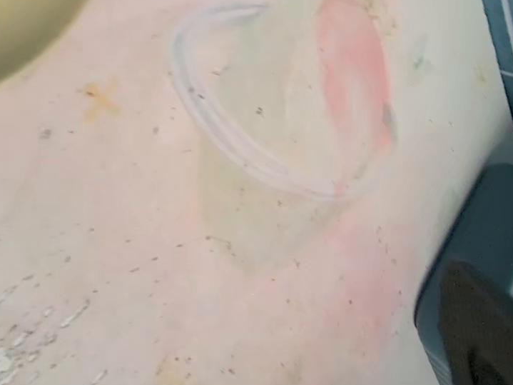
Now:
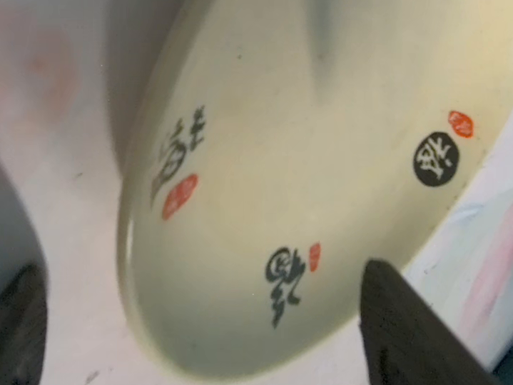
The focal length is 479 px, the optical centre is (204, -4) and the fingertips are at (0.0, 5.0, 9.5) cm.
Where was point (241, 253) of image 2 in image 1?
out of view
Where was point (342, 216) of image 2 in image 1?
out of view
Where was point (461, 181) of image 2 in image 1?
out of view
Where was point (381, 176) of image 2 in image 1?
out of view
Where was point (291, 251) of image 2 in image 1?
out of view
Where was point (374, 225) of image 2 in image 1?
[33, 4]
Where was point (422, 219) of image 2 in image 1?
out of view
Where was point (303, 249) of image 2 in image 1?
out of view
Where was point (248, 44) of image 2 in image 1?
out of view
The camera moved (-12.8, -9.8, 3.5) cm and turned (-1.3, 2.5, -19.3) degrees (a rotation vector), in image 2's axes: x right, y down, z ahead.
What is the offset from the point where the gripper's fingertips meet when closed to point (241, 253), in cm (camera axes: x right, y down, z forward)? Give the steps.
Same point in image 1: out of view, so can't triangulate
Depth by eye ≈ 12.5 cm
Right of the camera ≈ 1.0 cm
Down from the camera ≈ 6.2 cm
Offset = (right, down, depth) - fingertips = (1.0, 6.2, 12.5) - (0.0, 5.0, 9.5) = (1.0, 1.2, 3.0) cm
Between the fingers? no
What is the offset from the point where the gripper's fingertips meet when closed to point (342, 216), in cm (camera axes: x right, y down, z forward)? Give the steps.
Same point in image 1: out of view, so can't triangulate
Depth by eye ≈ 15.3 cm
Right of the camera ≈ 4.4 cm
Down from the camera ≈ 6.5 cm
Offset = (right, down, depth) - fingertips = (4.4, 6.5, 15.3) - (0.0, 5.0, 9.5) = (4.4, 1.5, 5.8) cm
Between the fingers? no
